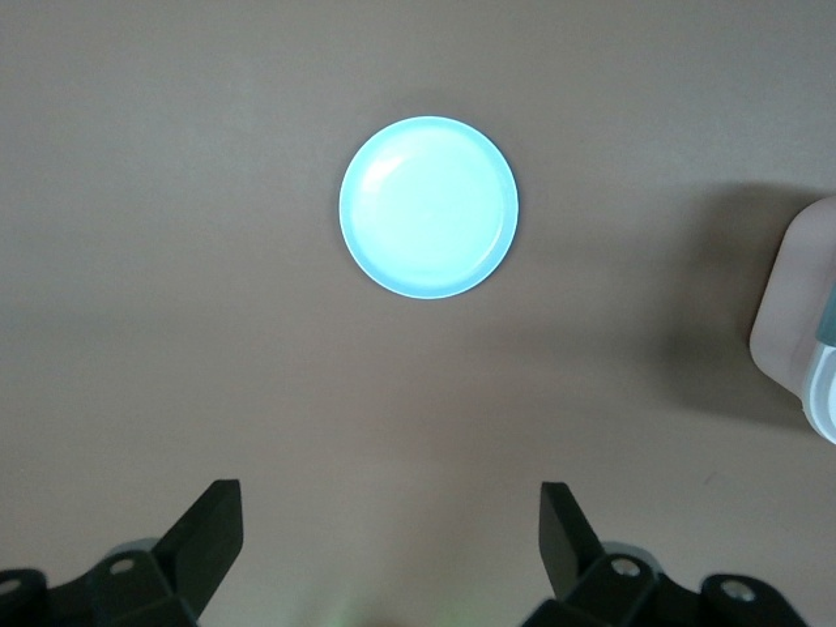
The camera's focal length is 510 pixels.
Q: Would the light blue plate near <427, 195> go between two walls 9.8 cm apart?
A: nope
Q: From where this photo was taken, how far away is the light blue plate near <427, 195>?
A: about 52.8 cm
